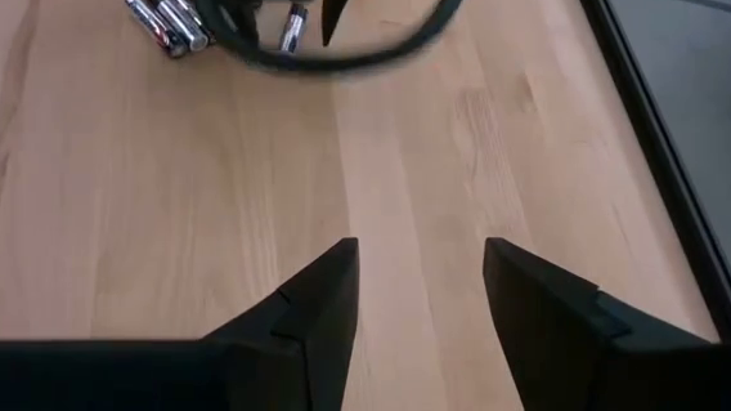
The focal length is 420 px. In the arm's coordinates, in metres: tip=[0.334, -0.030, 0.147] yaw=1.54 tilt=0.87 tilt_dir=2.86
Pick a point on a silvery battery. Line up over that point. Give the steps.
Silvery battery: at (170, 43)
Spot straight below the gripper: (322, 332)
Error right in the image ~ -0.117 m
Error up in the image ~ 0.172 m
Image right, in the arm's axes = (cos(yaw), sin(yaw)) = (cos(1.54), sin(1.54)) = (0.031, 1.000)
Image up, in the arm's axes = (-sin(yaw), cos(yaw)) = (-1.000, 0.031)
Move = error right * image right + error up * image up = -0.117 * (0.031, 1.000) + 0.172 * (-1.000, 0.031) = (-0.176, -0.112) m
Target = tip + move = (0.334, -0.030) + (-0.176, -0.112) = (0.158, -0.142) m
Length of the move = sqrt((-0.176)**2 + (-0.112)**2) = 0.209 m
Lined up already (within 0.02 m)? 0.209 >= 0.02, so no
